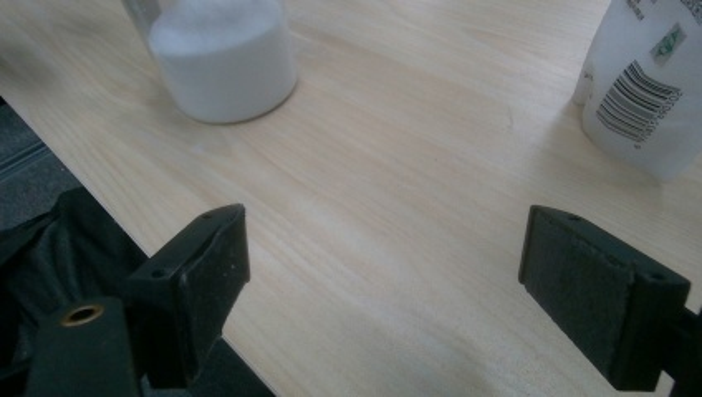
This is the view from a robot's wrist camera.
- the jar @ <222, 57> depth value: 184mm.
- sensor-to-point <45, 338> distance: 53mm.
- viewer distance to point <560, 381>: 122mm.
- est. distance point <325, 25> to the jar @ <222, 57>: 130mm.
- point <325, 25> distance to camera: 287mm.
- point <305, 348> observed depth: 135mm.
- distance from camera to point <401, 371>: 127mm.
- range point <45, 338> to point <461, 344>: 121mm.
